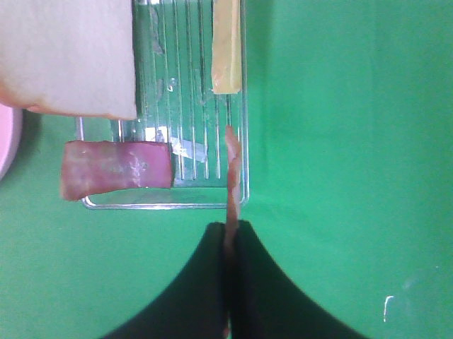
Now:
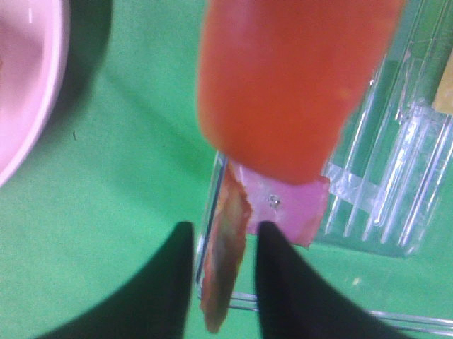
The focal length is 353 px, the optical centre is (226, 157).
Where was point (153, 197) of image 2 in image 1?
hidden
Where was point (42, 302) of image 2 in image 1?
[38, 252]
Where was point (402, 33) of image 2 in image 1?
[184, 58]
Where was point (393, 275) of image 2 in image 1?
[239, 201]
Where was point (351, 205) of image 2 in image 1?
[190, 159]
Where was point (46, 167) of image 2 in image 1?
[26, 171]
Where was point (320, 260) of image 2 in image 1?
[186, 198]
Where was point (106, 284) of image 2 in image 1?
[69, 235]
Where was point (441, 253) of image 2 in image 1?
[264, 180]
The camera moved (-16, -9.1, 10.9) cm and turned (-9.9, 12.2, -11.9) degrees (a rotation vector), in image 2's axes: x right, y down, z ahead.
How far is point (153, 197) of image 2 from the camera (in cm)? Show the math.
Same point in image 1: hidden, so can't triangulate
Depth ~ 18.6 cm
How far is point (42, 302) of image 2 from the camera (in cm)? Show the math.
Same point in image 1: (38, 252)
Lens distortion: small
With the camera's turn undone = (38, 252) rotated by (9.9, -12.2, 11.9) degrees = (-78, 145)
Parallax in y = 145 - 302 = -157 px
Pixels from centre = 145 - 157 = -12 px
Depth = (focal length * move down - pixels from centre * move ahead) / parallax = (353 * (-9.1) - (-12) * 10.9) / (-157) = (-3212.3 - (-130.8)) / (-157) = -3081.5 / (-157) = 19.6 cm
